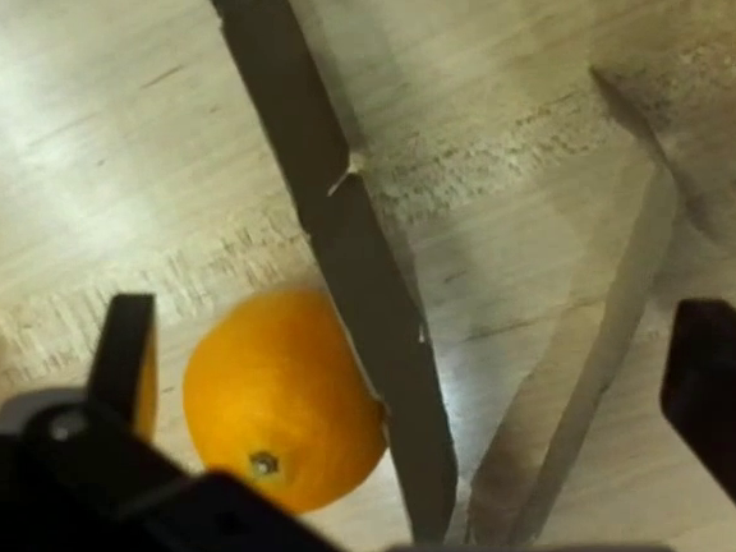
> The small orange near (284, 410): how wide, in mm? Tell me briefly.
About 45 millimetres, judging by the image.
